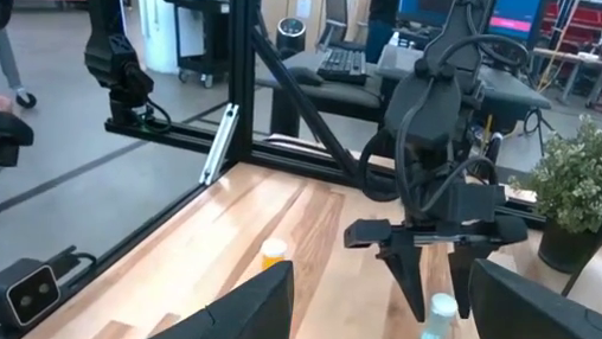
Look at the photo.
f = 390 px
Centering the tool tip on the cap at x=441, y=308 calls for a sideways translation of 8.2 centimetres right.
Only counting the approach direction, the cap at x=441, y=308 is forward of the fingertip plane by 22.3 centimetres.
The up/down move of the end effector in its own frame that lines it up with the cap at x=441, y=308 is 16.5 centimetres down.
